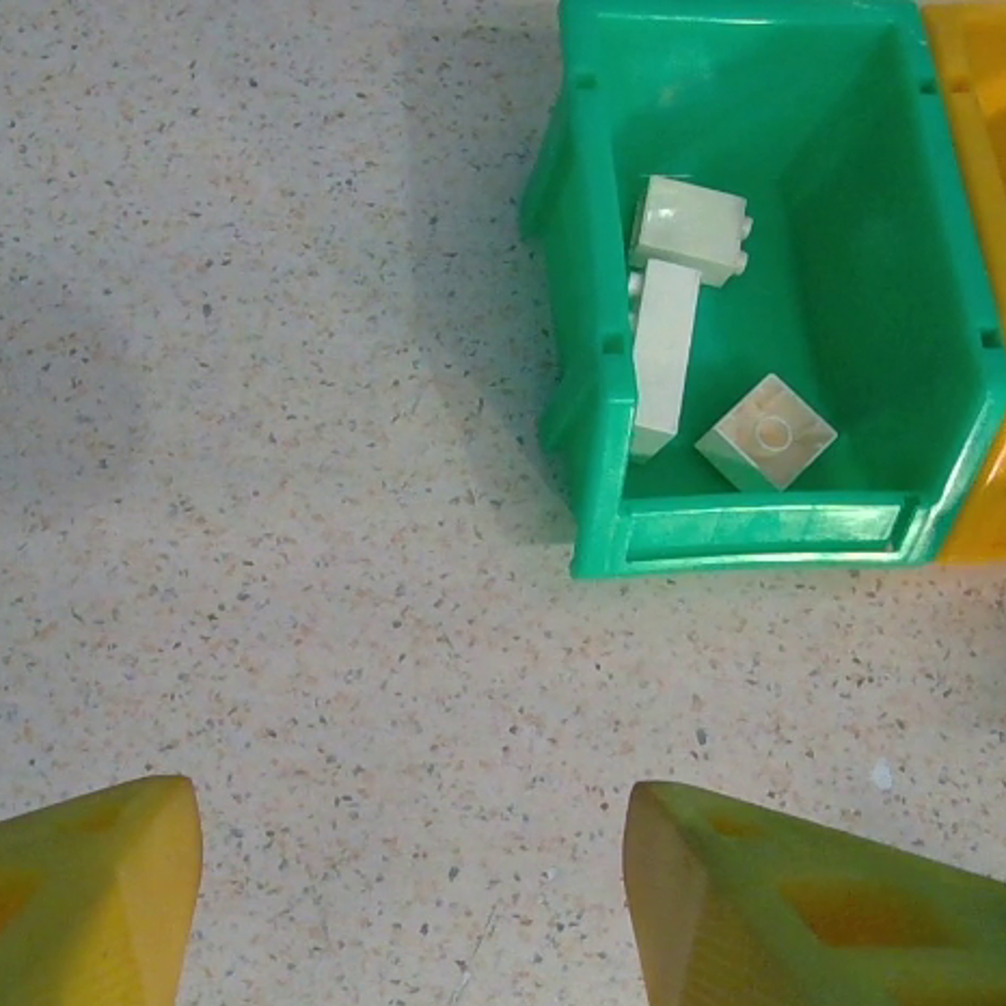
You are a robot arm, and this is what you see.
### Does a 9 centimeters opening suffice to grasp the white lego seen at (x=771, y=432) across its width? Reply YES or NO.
YES

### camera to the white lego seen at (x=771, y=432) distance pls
28.9 centimeters

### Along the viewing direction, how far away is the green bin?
30.7 centimeters

